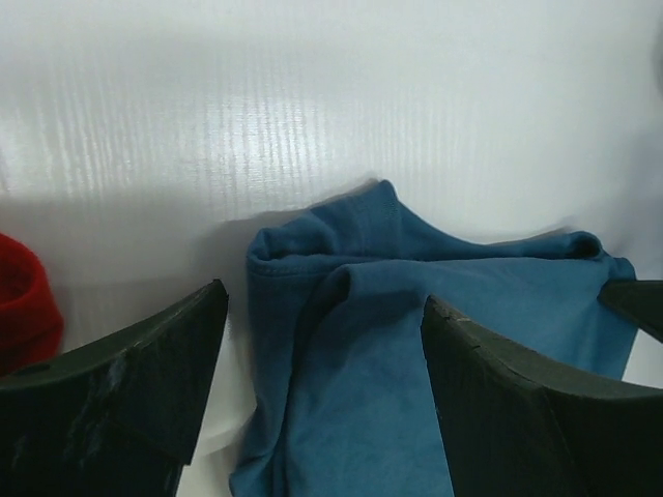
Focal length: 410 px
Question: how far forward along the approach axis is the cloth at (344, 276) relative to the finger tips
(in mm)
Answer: 11 mm.

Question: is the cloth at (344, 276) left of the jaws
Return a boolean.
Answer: False

